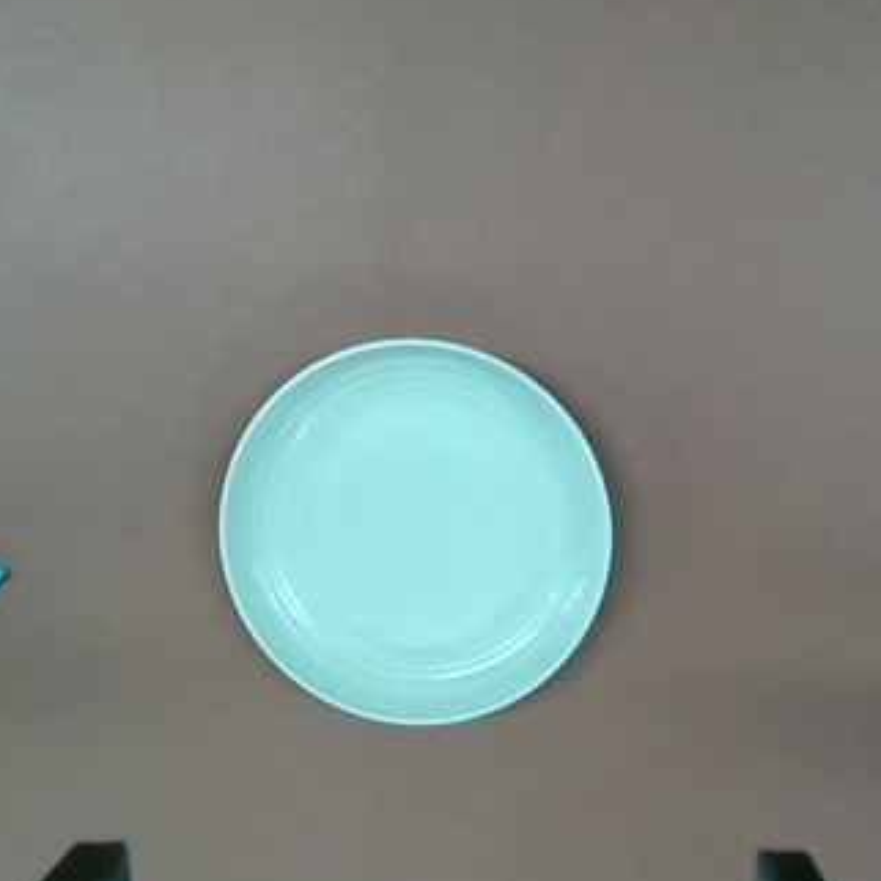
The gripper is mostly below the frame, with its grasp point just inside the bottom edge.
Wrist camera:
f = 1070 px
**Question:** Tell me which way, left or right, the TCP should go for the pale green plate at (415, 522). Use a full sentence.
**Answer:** With the gripper as reference, the pale green plate sits to the left.

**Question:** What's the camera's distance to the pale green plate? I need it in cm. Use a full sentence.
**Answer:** The distance from the camera to the pale green plate is 55.2 centimetres.

